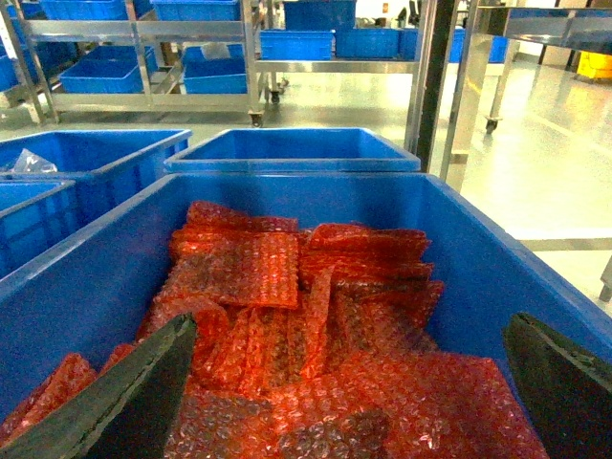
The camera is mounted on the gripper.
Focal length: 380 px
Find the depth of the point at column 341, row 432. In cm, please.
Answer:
The camera is 22.1 cm from the point at column 341, row 432.
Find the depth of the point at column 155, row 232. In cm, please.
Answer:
The camera is 41.7 cm from the point at column 155, row 232.
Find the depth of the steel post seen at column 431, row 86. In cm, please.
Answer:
The camera is 72.8 cm from the steel post seen at column 431, row 86.
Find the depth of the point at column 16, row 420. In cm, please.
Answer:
The camera is 21.4 cm from the point at column 16, row 420.
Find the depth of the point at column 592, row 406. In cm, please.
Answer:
The camera is 7.4 cm from the point at column 592, row 406.
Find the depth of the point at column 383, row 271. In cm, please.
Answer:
The camera is 41.2 cm from the point at column 383, row 271.
